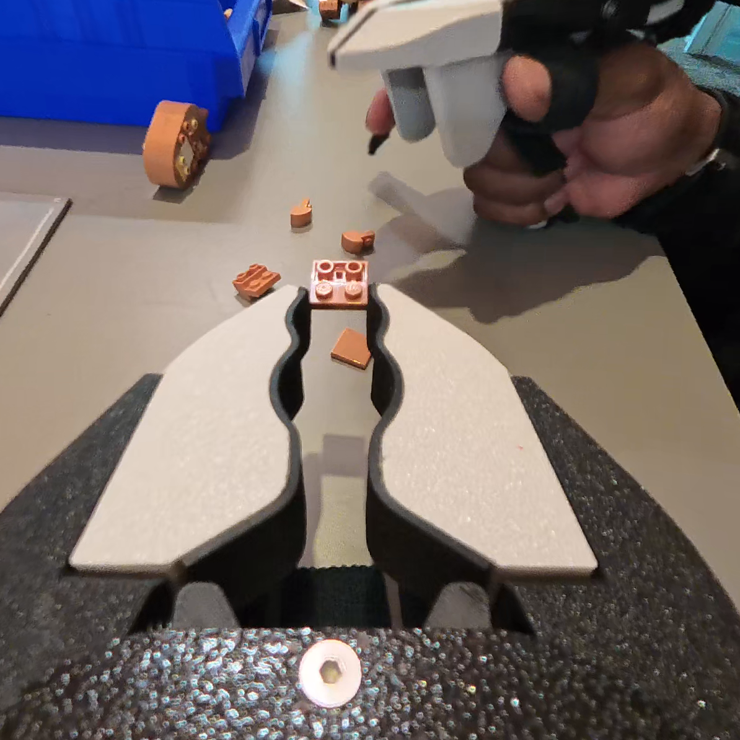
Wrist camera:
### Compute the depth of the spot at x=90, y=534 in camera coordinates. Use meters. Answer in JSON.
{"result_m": 0.065}

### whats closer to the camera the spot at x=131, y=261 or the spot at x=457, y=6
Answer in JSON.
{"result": "spot at x=457, y=6"}

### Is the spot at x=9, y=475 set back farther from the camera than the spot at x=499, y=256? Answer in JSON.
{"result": false}

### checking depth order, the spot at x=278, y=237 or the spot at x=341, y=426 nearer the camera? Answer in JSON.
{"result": "spot at x=341, y=426"}

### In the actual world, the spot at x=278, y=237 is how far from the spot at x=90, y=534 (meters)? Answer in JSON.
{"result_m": 0.212}

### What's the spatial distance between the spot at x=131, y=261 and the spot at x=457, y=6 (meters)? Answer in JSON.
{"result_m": 0.177}

